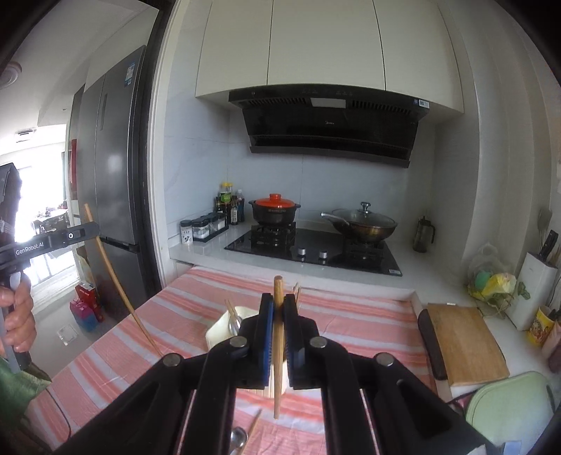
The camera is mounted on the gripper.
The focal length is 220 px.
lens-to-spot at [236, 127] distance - 1221 mm
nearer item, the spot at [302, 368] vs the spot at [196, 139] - the spot at [302, 368]
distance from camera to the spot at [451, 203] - 744 mm
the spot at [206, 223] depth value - 1013 mm
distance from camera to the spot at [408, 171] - 1012 mm
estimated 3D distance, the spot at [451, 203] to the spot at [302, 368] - 1072 mm
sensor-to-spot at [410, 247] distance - 1041 mm
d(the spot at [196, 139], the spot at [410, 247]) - 1289 mm
